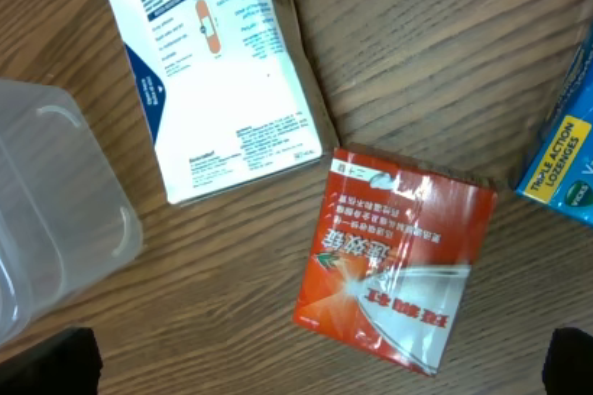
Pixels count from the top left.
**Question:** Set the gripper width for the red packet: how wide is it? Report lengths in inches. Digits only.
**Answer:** 2.6

